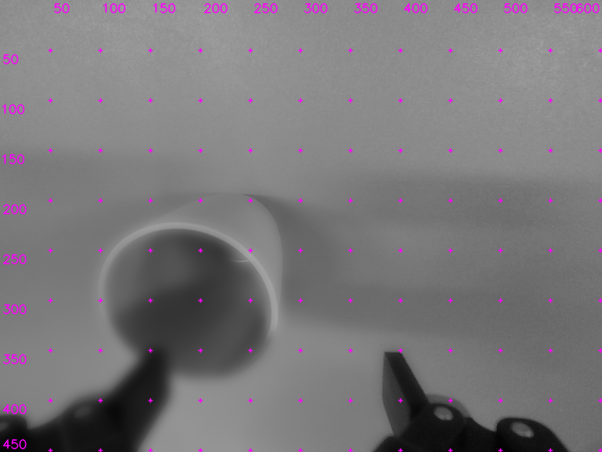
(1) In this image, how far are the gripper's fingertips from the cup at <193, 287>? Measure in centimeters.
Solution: about 8.5 cm
